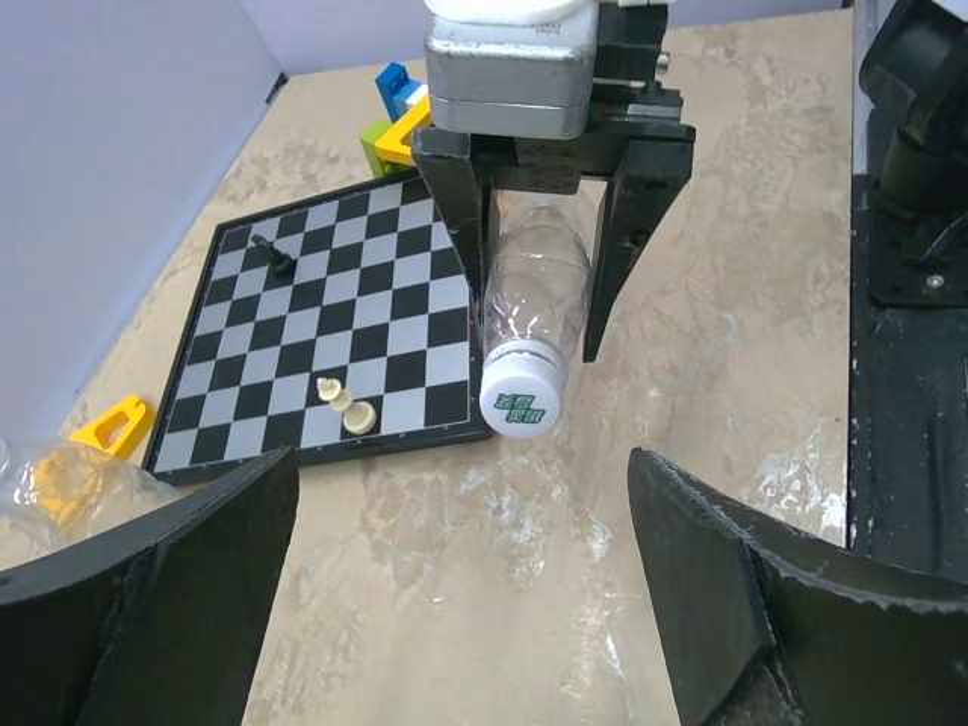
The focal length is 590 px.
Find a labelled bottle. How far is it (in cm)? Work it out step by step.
Pixel: (536, 298)
Edge pixels: (485, 310), (584, 318)
Size in the image = √((584 − 485)² + (318 − 310)²) = 99 px
True size ≈ 4.0 cm
Distance from the camera = focal length × true size ÷ size in the image = 590 × 4.0 ÷ 99 = 23.8 cm
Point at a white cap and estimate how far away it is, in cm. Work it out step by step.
Pixel: (522, 384)
Edge pixels: (518, 438), (528, 341)
Size in the image = √((528 − 518)² + (438 − 341)²) = 98 px
True size ≈ 3.5 cm
Distance from the camera = focal length × true size ÷ size in the image = 590 × 3.5 ÷ 98 = 21.1 cm
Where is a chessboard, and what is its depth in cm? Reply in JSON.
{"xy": [368, 313], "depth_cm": 51.8}
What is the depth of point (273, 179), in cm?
71.6
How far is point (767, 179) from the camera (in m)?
0.492
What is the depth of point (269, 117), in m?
0.801
